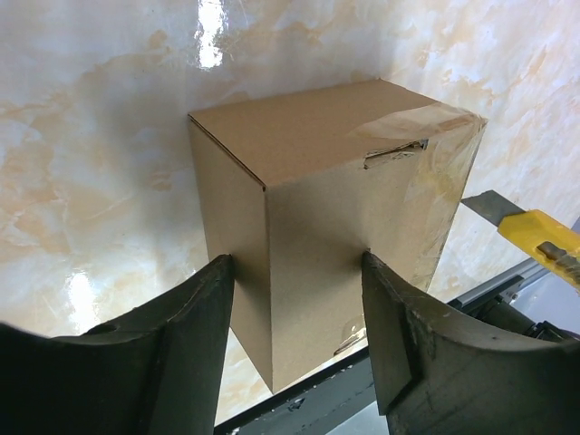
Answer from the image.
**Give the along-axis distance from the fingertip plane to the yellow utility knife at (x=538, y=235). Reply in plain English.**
About 1.2 centimeters along the axis.

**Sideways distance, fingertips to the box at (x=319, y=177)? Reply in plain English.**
Just about 0.6 centimeters to the right.

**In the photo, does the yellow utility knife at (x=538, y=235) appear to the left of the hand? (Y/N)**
N

